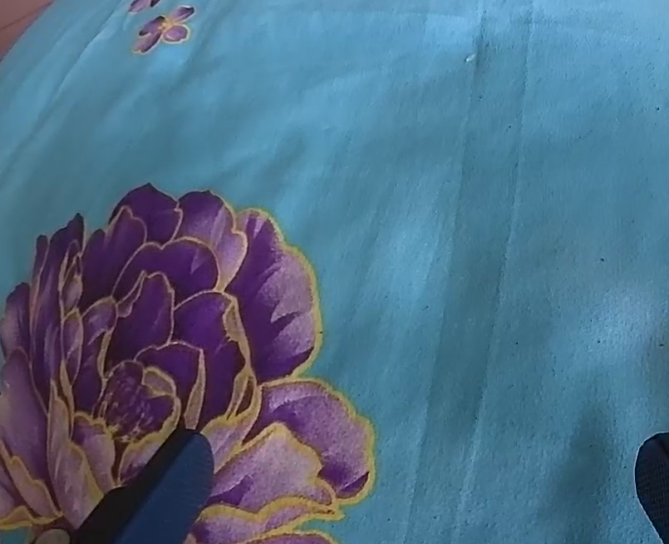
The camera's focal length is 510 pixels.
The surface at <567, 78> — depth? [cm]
approximately 17.7 centimeters
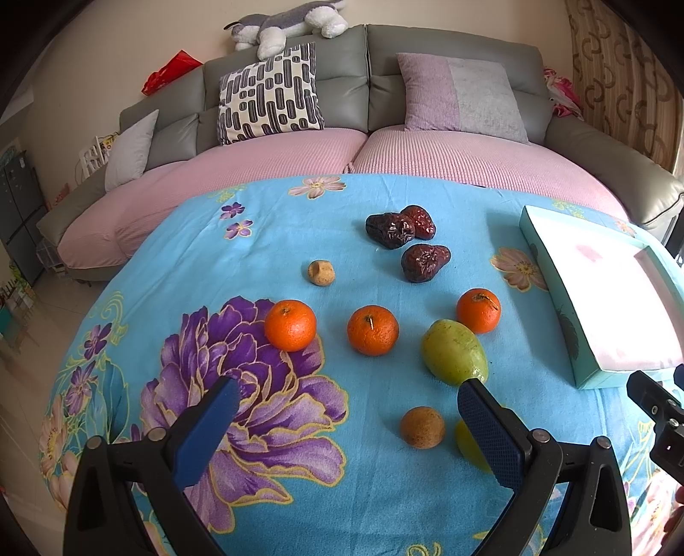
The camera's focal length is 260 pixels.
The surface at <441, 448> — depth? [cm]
approximately 13.3 centimeters
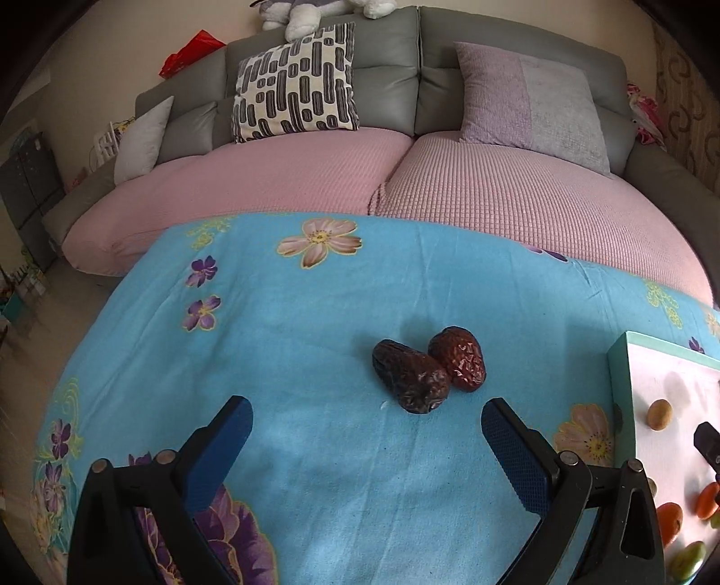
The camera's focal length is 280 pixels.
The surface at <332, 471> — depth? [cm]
approximately 14.4 centimeters
